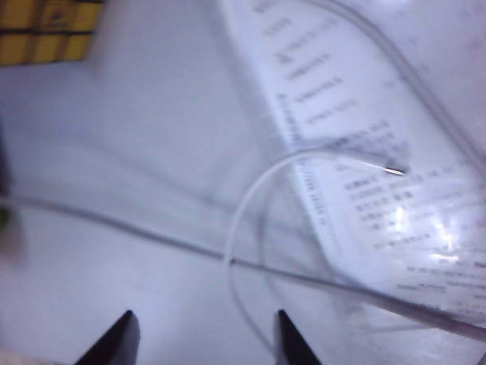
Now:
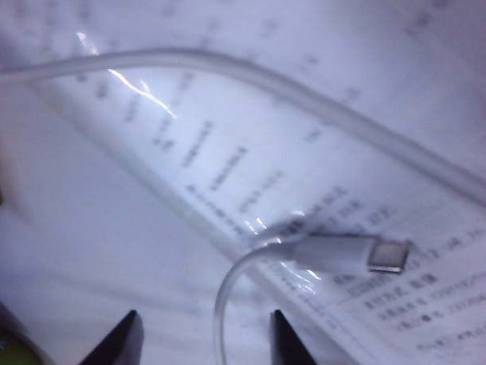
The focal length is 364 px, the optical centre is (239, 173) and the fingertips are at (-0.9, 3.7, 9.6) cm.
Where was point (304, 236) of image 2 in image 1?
[345, 149]
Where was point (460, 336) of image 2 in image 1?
[407, 240]
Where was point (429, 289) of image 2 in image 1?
[404, 202]
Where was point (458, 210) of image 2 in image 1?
[447, 153]
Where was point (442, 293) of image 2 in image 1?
[411, 206]
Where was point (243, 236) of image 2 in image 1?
[297, 142]
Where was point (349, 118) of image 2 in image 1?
[417, 82]
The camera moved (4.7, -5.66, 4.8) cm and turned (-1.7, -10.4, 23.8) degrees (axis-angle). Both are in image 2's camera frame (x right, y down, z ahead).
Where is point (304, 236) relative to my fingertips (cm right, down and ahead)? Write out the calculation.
In image 1: (345, 149)
Lens distortion: small
With the camera's turn undone = (345, 149) rotated by (1.7, 10.4, -23.8) degrees = (397, 78)
Disparity in y = 78 - 236 = -158 px
Pixels from centre = 78 - 173 = -95 px
Depth = (focal length * move down - pixels from centre * move ahead) / disparity = (364 * (-5.66) - (-95) * 4.8) / (-158) = (-2060.24 - (-456)) / (-158) = -1604.24 / (-158) = 10.2 cm
Right of the camera = (x - centre x) * depth / focal length = (304 - 239) * 10.2 / 364 = 1.8 cm
Down from the camera = (y - centre y) * depth / focal length = (236 - 173) * 10.2 / 364 = 1.8 cm
Offset = (right, down, depth) - fingertips = (1.8, 1.8, 10.2) - (-0.9, 3.7, 9.6) = (2.7, -1.9, 0.6) cm
Between the fingers? no
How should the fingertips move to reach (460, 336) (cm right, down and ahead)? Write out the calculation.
In image 1: (407, 240)
Lens distortion: small
With the camera's turn undone = (407, 240) rotated by (1.7, 10.4, -23.8) degrees = (506, 140)
Disparity in y = 140 - 336 = -196 px
Pixels from centre = 140 - 173 = -33 px
Depth = (focal length * move down - pixels from centre * move ahead) / disparity = (364 * (-5.66) - (-33) * 4.8) / (-196) = (-2060.24 - (-158.4)) / (-196) = -1901.84 / (-196) = 9.7 cm
Right of the camera = (x - centre x) * depth / focal length = (460 - 239) * 9.7 / 364 = 5.9 cm
Down from the camera = (y - centre y) * depth / focal length = (336 - 173) * 9.7 / 364 = 4.3 cm
Offset = (right, down, depth) - fingertips = (5.9, 4.3, 9.7) - (-0.9, 3.7, 9.6) = (6.8, 0.6, 0.1) cm
Between the fingers? no
